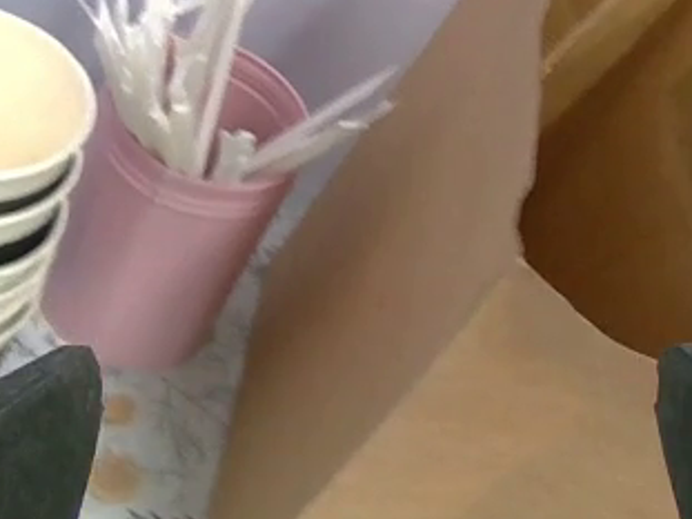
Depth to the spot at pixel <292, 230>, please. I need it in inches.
23 inches.
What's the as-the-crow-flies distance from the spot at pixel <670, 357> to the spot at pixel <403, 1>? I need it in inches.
18 inches.
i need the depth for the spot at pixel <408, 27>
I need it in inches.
23 inches.
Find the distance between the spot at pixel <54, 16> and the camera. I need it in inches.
24 inches.
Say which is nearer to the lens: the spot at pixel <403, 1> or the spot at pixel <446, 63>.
The spot at pixel <446, 63>.
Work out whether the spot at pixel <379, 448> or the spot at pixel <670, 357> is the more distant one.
The spot at pixel <379, 448>.
